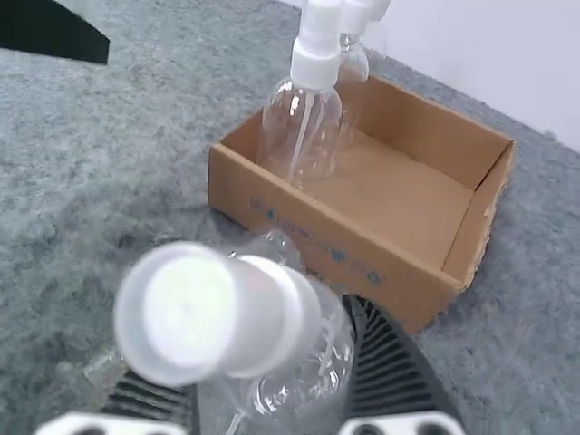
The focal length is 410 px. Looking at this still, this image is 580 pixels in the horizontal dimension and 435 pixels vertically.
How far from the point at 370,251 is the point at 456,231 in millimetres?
128

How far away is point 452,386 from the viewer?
23.8 centimetres

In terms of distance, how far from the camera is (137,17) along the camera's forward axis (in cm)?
41.6

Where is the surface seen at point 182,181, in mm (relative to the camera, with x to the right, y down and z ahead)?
(-75, -25, 299)

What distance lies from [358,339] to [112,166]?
245 mm

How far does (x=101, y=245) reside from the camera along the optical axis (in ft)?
0.834

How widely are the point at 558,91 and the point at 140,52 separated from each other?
407mm

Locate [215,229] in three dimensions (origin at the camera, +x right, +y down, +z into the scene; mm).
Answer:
(-49, 10, 280)

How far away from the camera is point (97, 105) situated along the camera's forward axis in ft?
1.085

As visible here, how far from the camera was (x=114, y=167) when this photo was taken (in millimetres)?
292

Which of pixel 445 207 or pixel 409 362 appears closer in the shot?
pixel 409 362

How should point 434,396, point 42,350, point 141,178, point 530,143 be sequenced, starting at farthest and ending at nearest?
point 530,143 → point 141,178 → point 42,350 → point 434,396

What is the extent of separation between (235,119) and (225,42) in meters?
0.115

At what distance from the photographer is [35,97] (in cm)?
32.5

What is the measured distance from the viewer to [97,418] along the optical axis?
0.250ft

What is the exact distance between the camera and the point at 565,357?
0.259 metres

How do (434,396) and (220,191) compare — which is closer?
(434,396)
